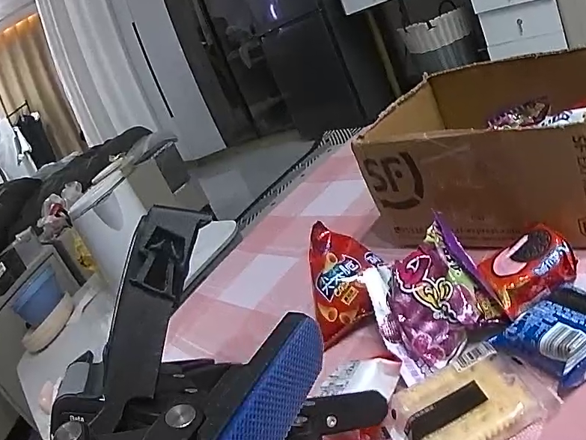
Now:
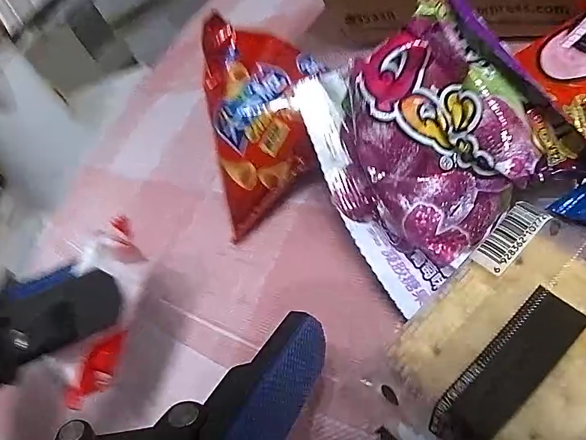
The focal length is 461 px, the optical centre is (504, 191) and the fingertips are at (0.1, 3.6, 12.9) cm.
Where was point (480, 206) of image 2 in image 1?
[449, 336]
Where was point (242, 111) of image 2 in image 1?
[332, 279]
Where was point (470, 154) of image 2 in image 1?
[446, 311]
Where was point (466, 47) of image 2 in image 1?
[449, 259]
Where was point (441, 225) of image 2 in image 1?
[430, 345]
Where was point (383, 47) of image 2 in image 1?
[408, 256]
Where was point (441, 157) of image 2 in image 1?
[434, 312]
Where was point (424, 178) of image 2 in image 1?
[425, 322]
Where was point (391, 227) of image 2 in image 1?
[407, 346]
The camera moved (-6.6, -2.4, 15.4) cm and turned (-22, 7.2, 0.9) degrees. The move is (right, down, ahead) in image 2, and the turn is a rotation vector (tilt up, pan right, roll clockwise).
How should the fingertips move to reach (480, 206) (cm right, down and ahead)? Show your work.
Match in image 1: (449, 336)
Lens distortion: small
Corrected for the turn = (449, 336) rotated by (22, -7.2, -0.9) degrees = (393, 157)
Parallax in x = 393 - 480 = -87 px
Pixels from centre = 393 - 504 = -111 px
Depth = (focal length * move right - pixels from centre * move ahead) / parallax = (461 * (-6.6) - (-111) * 15.4) / (-87) = (-3042.6 - (-1709.4)) / (-87) = -1333.2 / (-87) = 15.3 cm
Right of the camera = (x - centre x) * depth / focal length = (480 - 504) * 15.3 / 461 = -0.8 cm
Down from the camera = (y - centre y) * depth / focal length = (206 - 191) * 15.3 / 461 = 0.5 cm
Offset = (right, down, depth) - fingertips = (-0.8, 0.5, 15.3) - (0.1, 3.6, 12.9) = (-0.9, -3.1, 2.4) cm
If I closed now, would that point be between the fingertips? no
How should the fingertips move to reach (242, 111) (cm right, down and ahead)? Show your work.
Match in image 1: (332, 279)
Lens distortion: too large to triangulate
Depth: about 18.2 cm
Right of the camera: about -11.9 cm
Down from the camera: about -3.6 cm
Offset = (right, down, depth) - fingertips = (-11.9, -3.6, 18.2) - (0.1, 3.6, 12.9) = (-12.0, -7.2, 5.3) cm
If I closed now, would that point be between the fingertips? no
